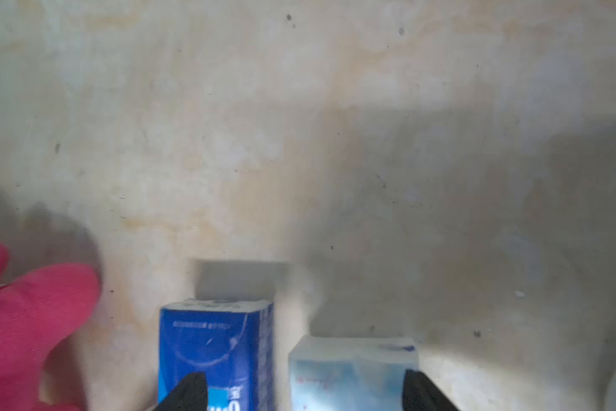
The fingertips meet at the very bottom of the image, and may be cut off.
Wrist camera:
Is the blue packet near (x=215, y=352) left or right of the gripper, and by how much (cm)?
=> 3.5 cm left.
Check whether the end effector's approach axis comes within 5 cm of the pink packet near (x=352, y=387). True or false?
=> True.
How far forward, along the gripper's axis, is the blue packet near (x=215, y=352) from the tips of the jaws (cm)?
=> Roughly 2.6 cm.
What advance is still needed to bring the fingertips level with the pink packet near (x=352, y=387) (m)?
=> Roughly 0.009 m.
